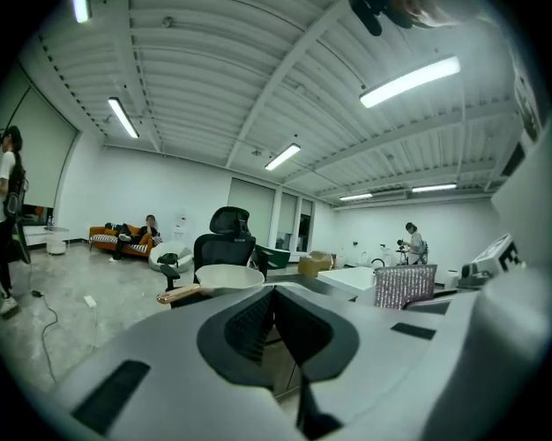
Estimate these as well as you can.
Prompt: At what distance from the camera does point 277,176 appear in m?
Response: 4.33 meters

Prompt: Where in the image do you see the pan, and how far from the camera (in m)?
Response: 228,276, 0.66 meters

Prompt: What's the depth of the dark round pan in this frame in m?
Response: Dark round pan not visible

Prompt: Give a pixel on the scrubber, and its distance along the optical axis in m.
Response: No scrubber visible

